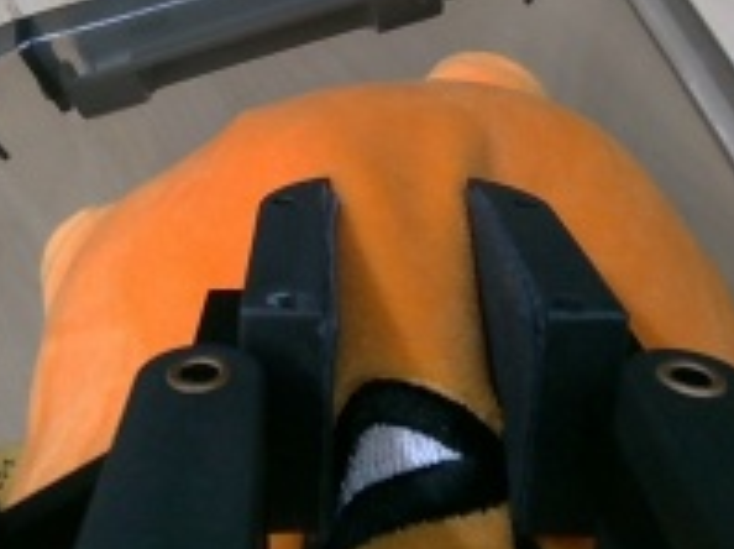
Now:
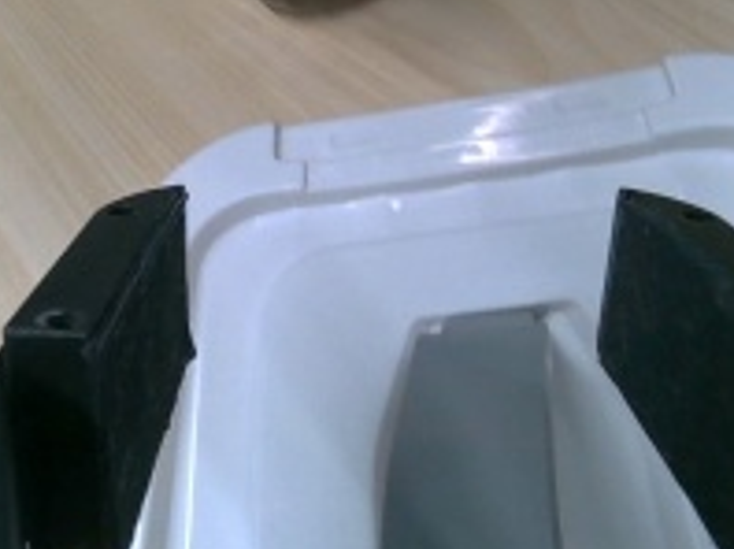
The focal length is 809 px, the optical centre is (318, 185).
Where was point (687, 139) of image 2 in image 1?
out of view
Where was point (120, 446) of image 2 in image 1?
on the gripper
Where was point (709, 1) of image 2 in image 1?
out of view
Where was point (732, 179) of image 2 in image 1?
out of view
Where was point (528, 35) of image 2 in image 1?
out of view
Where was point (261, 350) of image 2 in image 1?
out of view
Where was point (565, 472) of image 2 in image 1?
out of view
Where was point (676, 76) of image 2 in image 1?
out of view
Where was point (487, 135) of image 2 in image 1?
out of view
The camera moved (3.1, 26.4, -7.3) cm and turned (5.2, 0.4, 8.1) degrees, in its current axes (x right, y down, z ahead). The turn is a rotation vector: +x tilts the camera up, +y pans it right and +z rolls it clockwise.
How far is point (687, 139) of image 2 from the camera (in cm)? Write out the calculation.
Same point in image 1: out of view, so can't triangulate
Estimated depth: about 18.0 cm
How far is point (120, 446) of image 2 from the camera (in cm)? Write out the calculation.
Same point in image 1: it moves with the camera, so can't triangulate
Estimated depth: about 7.4 cm
